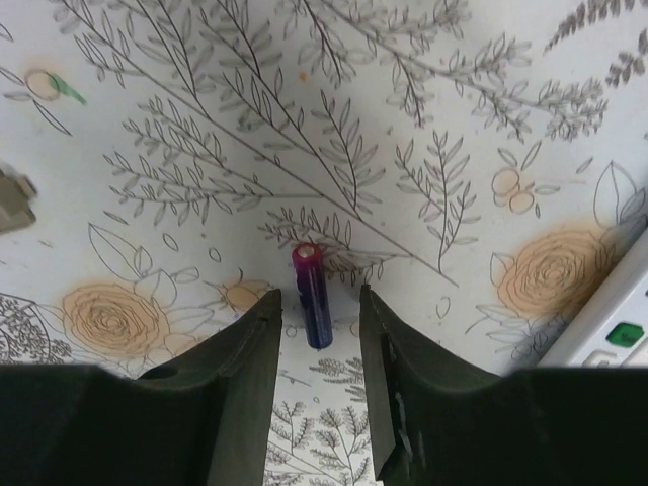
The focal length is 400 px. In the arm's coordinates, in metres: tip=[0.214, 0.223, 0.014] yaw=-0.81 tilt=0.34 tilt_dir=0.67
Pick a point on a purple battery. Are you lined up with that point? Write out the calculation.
Purple battery: pixel (307, 255)
Where the gripper would land: (320, 298)
Error right in the picture ~ -0.005 m
Error up in the picture ~ 0.020 m
Picture right, in the arm's axes = (cos(yaw), sin(yaw)) = (cos(-0.81), sin(-0.81)) = (0.689, -0.724)
Picture up, in the arm's axes = (-sin(yaw), cos(yaw)) = (0.724, 0.689)
Move = error right * picture right + error up * picture up = -0.005 * (0.689, -0.724) + 0.020 * (0.724, 0.689) = (0.011, 0.017) m
Goal = tip + move = (0.214, 0.223) + (0.011, 0.017) = (0.225, 0.240) m
Length of the move = sqrt(0.011**2 + 0.017**2) = 0.02025 m
Lined up (within 0.02 m)? 0.02025 >= 0.02, so no
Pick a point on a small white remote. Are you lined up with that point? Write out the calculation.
Small white remote: pixel (605, 334)
Where the gripper would land: (320, 298)
Error right in the picture ~ 0.101 m
Error up in the picture ~ -0.005 m
Picture right, in the arm's axes = (cos(yaw), sin(yaw)) = (cos(-0.81), sin(-0.81)) = (0.689, -0.724)
Picture up, in the arm's axes = (-sin(yaw), cos(yaw)) = (0.724, 0.689)
Move = error right * picture right + error up * picture up = 0.101 * (0.689, -0.724) + (-0.005) * (0.724, 0.689) = (0.066, -0.077) m
Goal = tip + move = (0.214, 0.223) + (0.066, -0.077) = (0.280, 0.146) m
Length of the move = sqrt(0.066**2 + (-0.077)**2) = 0.101 m
Lined up (within 0.02 m)? 0.101 >= 0.02, so no
